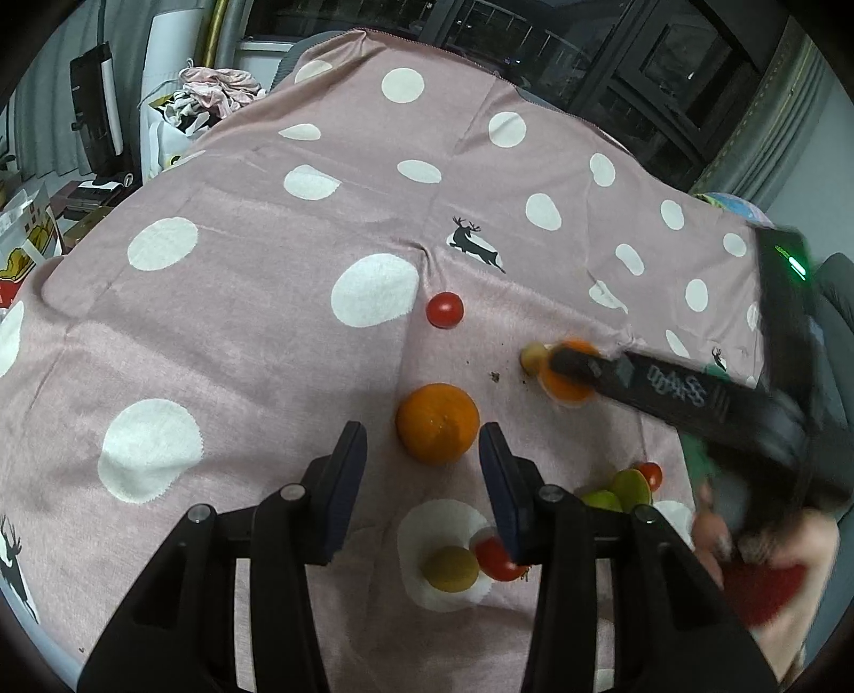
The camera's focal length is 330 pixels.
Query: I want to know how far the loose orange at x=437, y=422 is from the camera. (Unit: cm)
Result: Approximately 16.3 centimeters.
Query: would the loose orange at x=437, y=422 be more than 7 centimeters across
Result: No.
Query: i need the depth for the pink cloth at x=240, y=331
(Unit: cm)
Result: It's about 18.8 centimeters away.
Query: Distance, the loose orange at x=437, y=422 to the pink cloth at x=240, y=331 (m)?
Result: 0.137 meters
